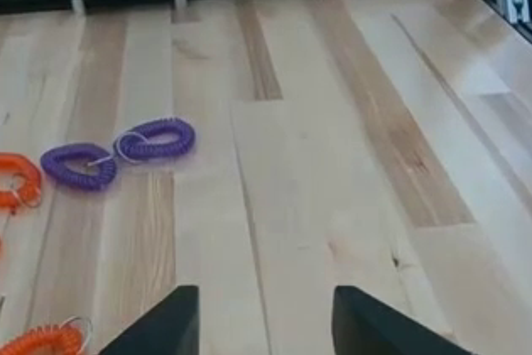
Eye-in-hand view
### Is the purple coil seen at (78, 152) skinnier than 70 mm?
yes

### Centring the purple coil horizontally in the frame: does it need to travel right or left?
right

